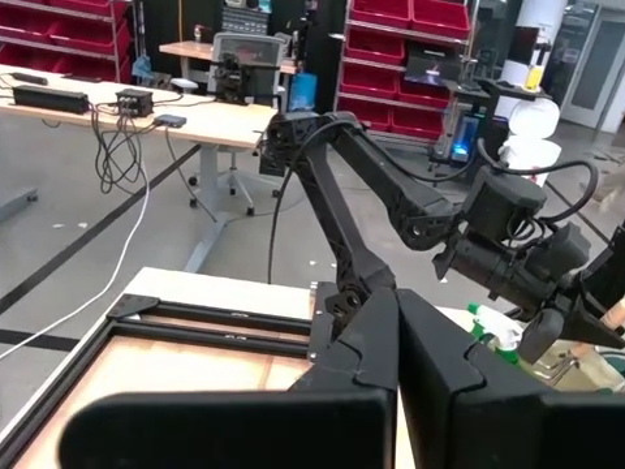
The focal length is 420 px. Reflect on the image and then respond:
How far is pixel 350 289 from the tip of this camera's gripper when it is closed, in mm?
500

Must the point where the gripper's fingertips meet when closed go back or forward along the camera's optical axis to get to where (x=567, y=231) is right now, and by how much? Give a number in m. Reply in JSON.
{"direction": "forward", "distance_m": 0.314}

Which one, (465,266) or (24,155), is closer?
(465,266)

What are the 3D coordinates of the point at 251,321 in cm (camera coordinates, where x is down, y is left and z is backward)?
(14.4, 9.8, -71.3)

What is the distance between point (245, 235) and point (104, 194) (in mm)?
1044

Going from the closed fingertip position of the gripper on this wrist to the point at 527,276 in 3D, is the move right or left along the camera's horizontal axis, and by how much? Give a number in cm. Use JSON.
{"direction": "right", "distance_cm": 21.6}

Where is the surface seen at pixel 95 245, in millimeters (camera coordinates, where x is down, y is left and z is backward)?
(62, 1180, -2444)

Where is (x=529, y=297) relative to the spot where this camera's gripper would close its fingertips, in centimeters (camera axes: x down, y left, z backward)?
(5.1, -22.2, -34.1)

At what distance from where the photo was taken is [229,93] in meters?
2.461

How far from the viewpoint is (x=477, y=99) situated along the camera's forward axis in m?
3.546

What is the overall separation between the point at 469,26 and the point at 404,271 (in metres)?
2.663

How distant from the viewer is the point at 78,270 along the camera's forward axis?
2226 mm

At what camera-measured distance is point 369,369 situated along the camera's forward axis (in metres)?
0.064

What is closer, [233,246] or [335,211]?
[335,211]

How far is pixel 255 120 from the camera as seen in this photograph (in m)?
2.164

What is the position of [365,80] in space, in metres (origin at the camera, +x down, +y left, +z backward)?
(-1.518, -0.527, -4.122)

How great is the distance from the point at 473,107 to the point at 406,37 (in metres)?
0.924

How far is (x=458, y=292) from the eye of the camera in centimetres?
244.1

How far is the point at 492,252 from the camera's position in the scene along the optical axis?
45.8cm

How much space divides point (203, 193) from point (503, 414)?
273.3 cm

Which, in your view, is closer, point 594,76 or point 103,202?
point 103,202

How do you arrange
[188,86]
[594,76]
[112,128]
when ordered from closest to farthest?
[112,128] → [188,86] → [594,76]

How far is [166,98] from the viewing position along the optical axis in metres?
2.340

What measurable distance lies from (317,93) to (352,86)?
14.24 inches

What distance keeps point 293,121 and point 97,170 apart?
3.021 metres

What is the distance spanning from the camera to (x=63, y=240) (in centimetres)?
245.3

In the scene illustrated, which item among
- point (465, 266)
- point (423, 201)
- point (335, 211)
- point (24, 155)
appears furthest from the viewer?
point (24, 155)
